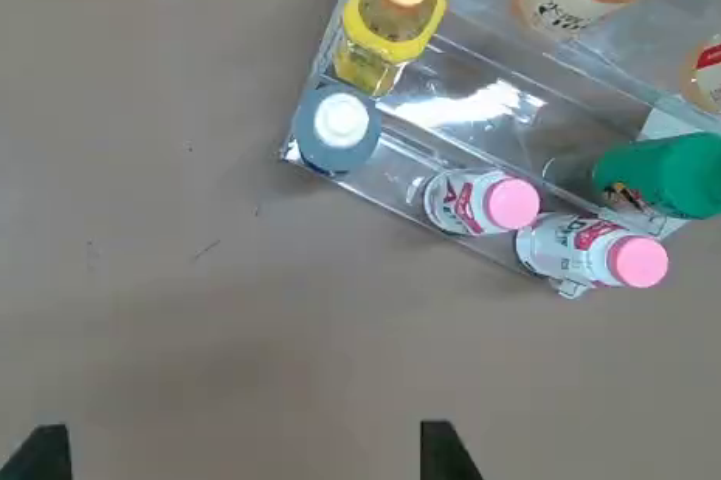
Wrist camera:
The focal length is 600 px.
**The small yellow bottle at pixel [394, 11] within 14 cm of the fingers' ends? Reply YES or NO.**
NO

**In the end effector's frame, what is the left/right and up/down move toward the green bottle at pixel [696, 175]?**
right by 29.8 cm; up by 5.2 cm

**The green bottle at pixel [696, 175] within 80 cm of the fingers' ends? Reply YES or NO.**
YES

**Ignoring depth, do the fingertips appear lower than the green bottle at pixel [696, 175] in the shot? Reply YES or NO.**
YES

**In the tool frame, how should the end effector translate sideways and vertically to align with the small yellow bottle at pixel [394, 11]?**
right by 7.4 cm; up by 15.2 cm

